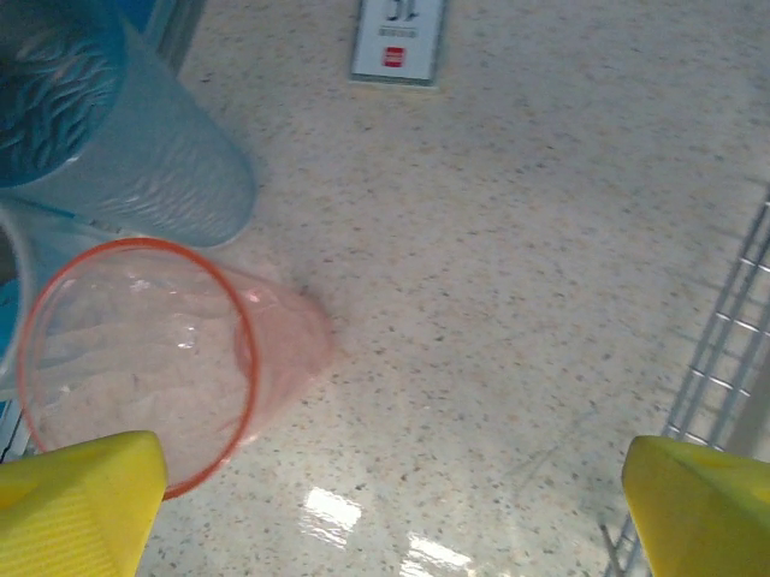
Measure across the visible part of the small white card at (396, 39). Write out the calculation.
True size ~ 5.0 cm
Opposite edges: (356, 34), (439, 46)
Apparent size = sqrt((439 - 356)**2 + (46 - 34)**2) = 84 px
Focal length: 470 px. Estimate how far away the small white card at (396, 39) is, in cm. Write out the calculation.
Depth = focal length * true size / apparent size = 470 * 5.0 / 84 = 28.0 cm
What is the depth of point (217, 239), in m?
0.280
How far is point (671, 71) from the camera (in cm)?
25.9
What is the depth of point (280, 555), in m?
0.276
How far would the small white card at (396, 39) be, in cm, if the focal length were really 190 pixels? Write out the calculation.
Depth = focal length * true size / apparent size = 190 * 5.0 / 84 = 11.3 cm
